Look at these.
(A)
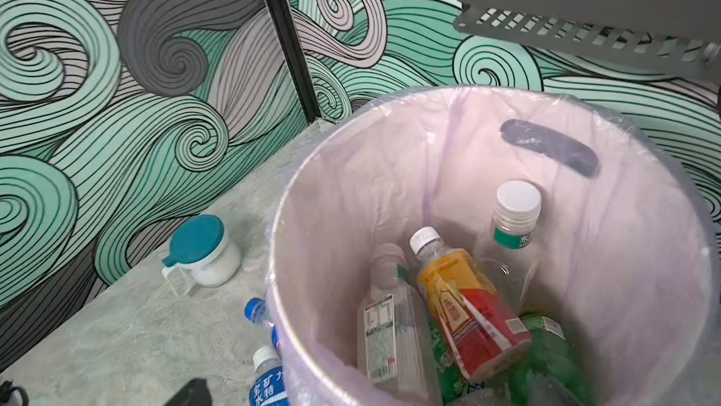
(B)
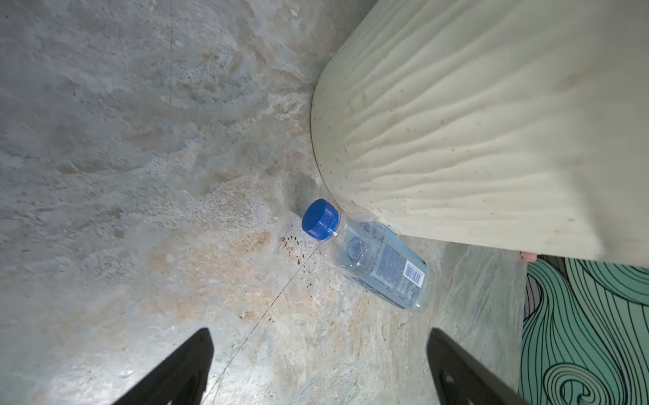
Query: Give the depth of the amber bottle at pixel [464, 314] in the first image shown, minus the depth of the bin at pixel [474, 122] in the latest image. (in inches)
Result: 8.0
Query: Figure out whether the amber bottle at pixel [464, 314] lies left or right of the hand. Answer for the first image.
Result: right
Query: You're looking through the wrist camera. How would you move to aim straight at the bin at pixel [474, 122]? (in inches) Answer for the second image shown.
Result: 3.0 to the right, 2.9 up
